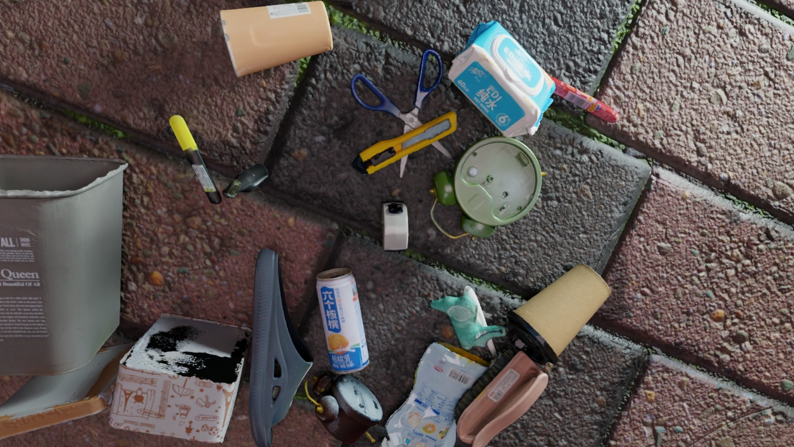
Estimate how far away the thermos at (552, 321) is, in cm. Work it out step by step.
Edge pixels: (589, 267), (521, 351)
Physical span parallel to the image plane ≈ 14.9 cm
Apparent span = √((589 − 521)² + (351 − 267)²) = 108 px
Focal length ≈ 570 px
Distance from the camera = focal length × physical span / apparent span = 570 × 14.9 / 108 = 78.6 cm
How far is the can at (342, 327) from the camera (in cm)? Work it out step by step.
Edge pixels: (333, 268), (351, 372)
Physical span parallel to the image plane ≈ 14.4 cm
Apparent span = √((351 − 333)² + (372 − 268)²) = 106 px
Distance from the camera = focal length × physical span / apparent span = 570 × 14.4 / 106 = 77.4 cm
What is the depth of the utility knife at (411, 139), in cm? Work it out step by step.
Edge pixels: (354, 168), (457, 117)
Physical span parallel to the image plane ≈ 15.0 cm
Apparent span = √((457 − 354)² + (168 − 117)²) = 115 px
Distance from the camera = focal length × physical span / apparent span = 570 × 15.0 / 115 = 74.3 cm
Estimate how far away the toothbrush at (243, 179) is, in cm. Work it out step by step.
Edge pixels: (224, 196), (266, 167)
Physical span parallel to the image plane ≈ 5.8 cm
Apparent span = √((266 − 224)² + (196 − 167)²) = 51 px
Distance from the camera = focal length × physical span / apparent span = 570 × 5.8 / 51 = 64.8 cm
